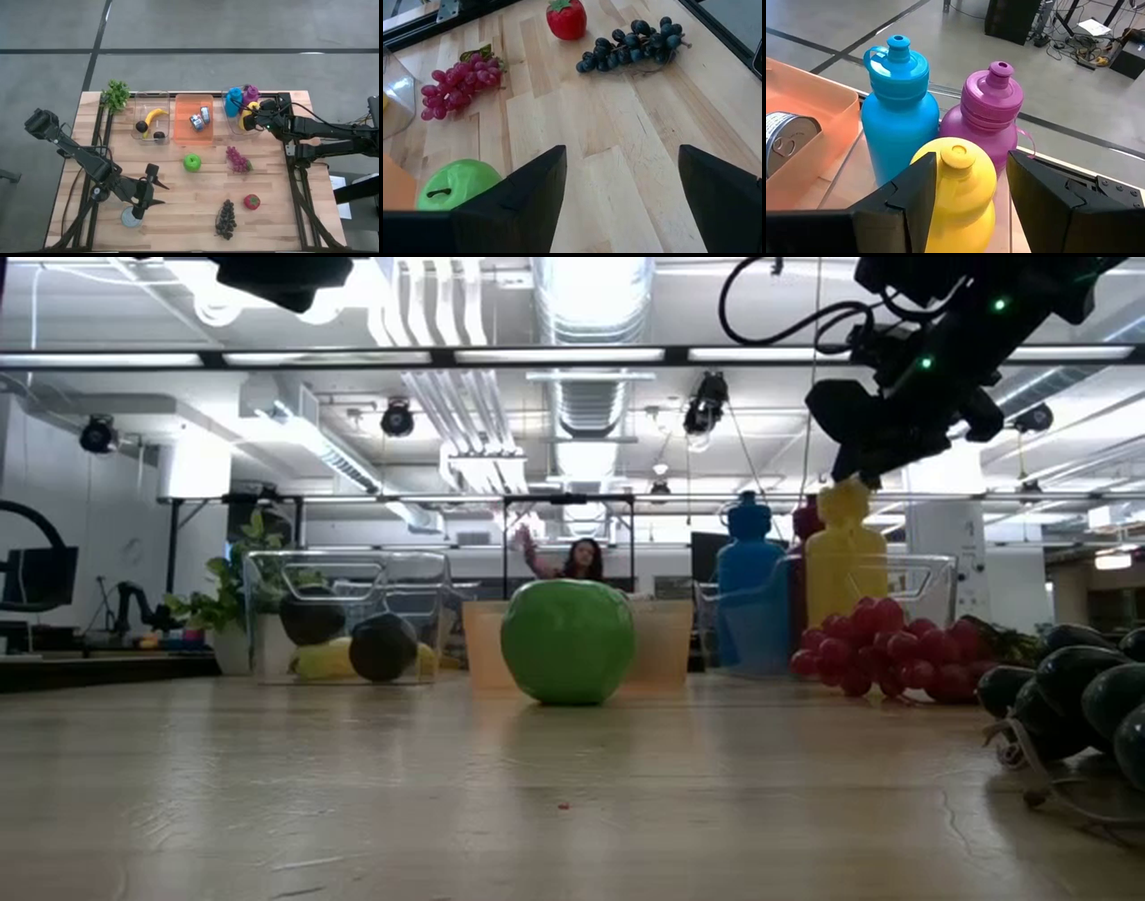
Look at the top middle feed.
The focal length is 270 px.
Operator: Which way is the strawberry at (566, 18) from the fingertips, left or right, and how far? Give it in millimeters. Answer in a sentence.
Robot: Laterally, the strawberry at (566, 18) lies away from the gripper tips by 62 millimeters left.
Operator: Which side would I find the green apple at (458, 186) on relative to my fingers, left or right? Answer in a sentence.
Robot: In the photo, the green apple at (458, 186) is found to the left of the gripper.
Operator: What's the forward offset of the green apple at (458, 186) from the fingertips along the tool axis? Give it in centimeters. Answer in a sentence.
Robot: In the pointing direction, the distance still to close between the jaws and the green apple at (458, 186) is 11.1 centimeters.
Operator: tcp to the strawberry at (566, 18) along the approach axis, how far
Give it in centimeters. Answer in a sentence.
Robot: The along-axis distance from the fingertips to the strawberry at (566, 18) works out to 33.1 centimeters.
